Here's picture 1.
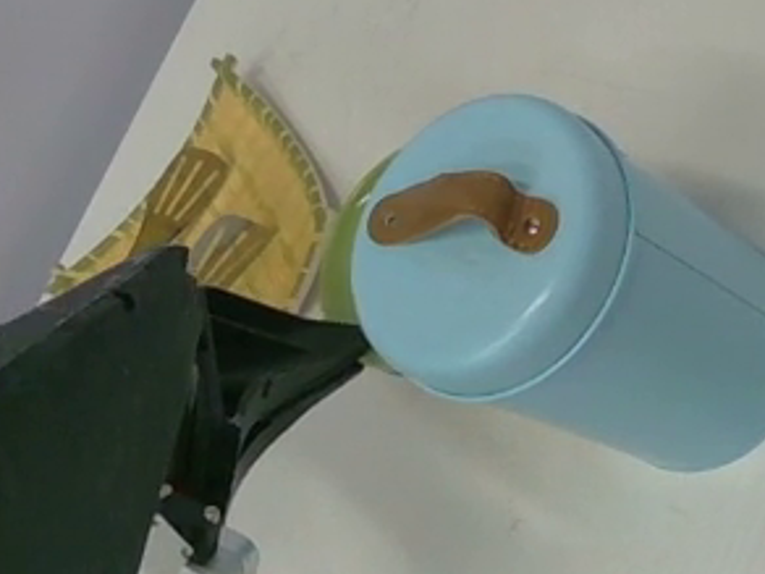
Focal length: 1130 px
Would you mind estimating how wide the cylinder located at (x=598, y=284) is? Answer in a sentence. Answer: The true width of the cylinder located at (x=598, y=284) is 9.4 cm.
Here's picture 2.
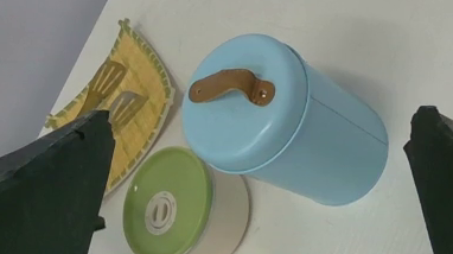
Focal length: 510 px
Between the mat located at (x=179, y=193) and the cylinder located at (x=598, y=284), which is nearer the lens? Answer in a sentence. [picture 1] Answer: Checking the cylinder located at (x=598, y=284) against the mat located at (x=179, y=193), the one with less depth is the cylinder.
